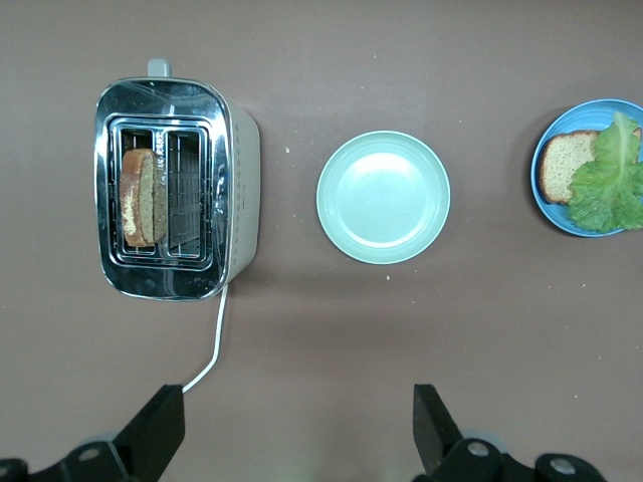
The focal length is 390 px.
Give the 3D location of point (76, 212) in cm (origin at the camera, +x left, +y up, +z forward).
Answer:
(40.0, 5.3, 62.3)

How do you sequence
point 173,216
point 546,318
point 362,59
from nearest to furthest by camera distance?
point 173,216 < point 362,59 < point 546,318

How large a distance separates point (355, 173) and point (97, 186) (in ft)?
1.123

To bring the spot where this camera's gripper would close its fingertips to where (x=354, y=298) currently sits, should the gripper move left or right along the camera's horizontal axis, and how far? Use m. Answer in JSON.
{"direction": "right", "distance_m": 0.058}

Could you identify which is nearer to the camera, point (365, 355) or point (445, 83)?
point (445, 83)

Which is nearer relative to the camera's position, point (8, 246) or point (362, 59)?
point (362, 59)

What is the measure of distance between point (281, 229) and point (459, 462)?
0.535 m

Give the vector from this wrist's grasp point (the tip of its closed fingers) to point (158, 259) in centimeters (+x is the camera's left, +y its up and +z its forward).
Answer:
(17.9, 4.6, 27.6)

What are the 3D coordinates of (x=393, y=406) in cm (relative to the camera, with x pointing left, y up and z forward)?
(-11.7, -27.4, 66.1)

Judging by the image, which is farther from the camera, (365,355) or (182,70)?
(365,355)

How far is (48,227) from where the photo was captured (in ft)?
2.063

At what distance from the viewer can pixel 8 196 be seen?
622 millimetres

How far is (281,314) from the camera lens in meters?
0.641

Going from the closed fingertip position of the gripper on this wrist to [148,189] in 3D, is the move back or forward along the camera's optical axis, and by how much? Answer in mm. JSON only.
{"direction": "forward", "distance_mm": 240}

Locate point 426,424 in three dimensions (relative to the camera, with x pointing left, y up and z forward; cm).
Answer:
(-3.4, -6.0, 12.9)

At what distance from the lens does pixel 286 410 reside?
669 millimetres

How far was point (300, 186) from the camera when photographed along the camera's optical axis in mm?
605

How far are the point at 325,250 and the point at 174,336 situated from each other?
0.967 feet

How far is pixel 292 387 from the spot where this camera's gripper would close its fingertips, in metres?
0.530

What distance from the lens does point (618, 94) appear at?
22.49 inches

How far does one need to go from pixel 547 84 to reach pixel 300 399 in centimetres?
63.0

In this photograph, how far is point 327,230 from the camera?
1.941ft

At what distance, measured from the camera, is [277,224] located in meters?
0.616

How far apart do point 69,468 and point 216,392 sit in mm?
615

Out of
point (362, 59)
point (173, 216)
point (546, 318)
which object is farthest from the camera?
point (546, 318)

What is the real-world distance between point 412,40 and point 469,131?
157 mm

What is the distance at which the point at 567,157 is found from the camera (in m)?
0.565
